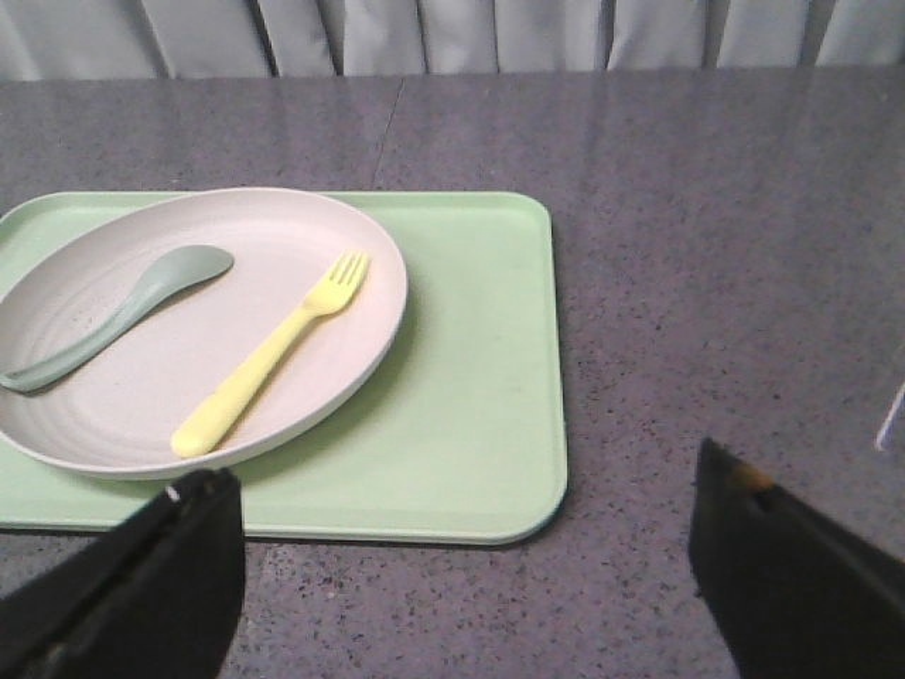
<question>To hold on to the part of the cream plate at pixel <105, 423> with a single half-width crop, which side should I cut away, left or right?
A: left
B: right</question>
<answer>B</answer>
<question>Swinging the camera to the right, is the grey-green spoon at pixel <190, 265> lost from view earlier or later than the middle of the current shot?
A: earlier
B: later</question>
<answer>A</answer>
